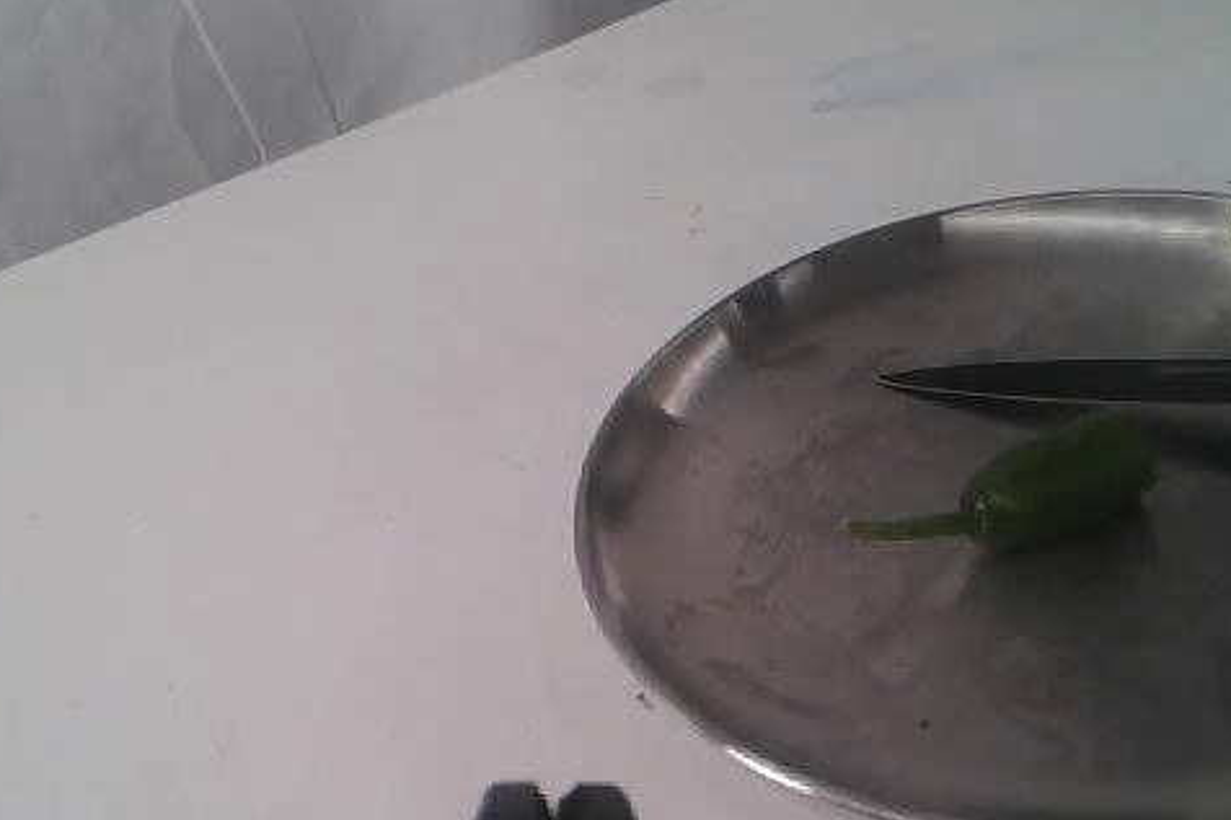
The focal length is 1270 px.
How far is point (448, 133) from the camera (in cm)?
65.7
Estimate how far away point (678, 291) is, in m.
0.457
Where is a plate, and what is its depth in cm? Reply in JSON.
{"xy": [1146, 684], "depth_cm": 26.2}
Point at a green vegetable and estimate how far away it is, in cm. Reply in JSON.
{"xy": [1048, 490], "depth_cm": 28.2}
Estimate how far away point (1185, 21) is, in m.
0.528
